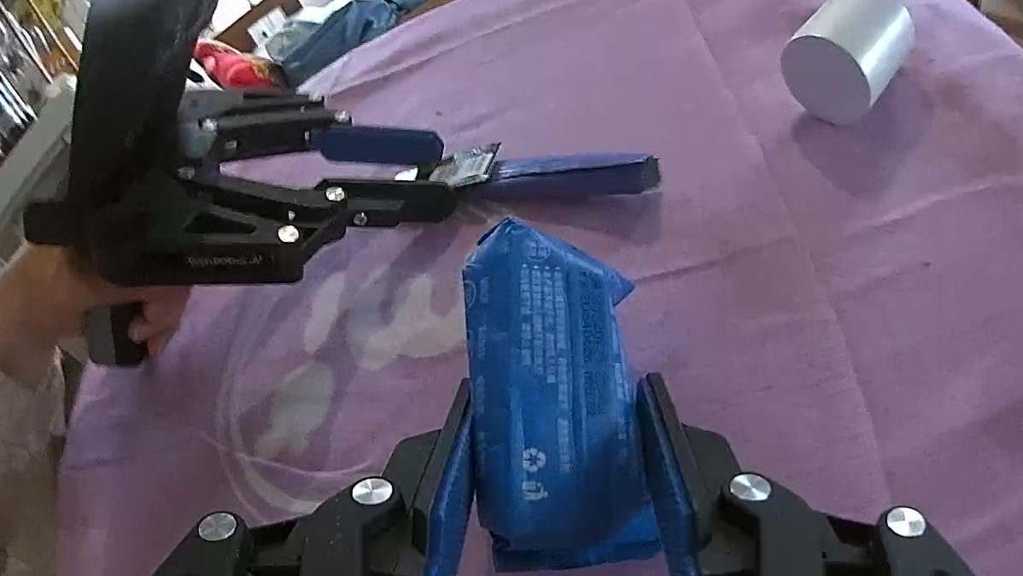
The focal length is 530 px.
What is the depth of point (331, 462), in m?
0.15
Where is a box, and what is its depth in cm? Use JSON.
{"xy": [468, 165], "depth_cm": 20.0}
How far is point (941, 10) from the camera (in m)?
0.19
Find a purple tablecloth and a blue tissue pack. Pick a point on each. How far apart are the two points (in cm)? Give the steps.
Purple tablecloth: pixel (916, 291), depth ≈ 12.2 cm
Blue tissue pack: pixel (553, 377), depth ≈ 10.2 cm
Difference in the image plane ≈ 10.0 cm
Depth difference = 12.2 − 10.2 = 2.0 cm
Distance = √(difference in the image plane² + depth difference²) = √(10.0² + 2.0²) = 10.2 cm
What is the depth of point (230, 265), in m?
0.13
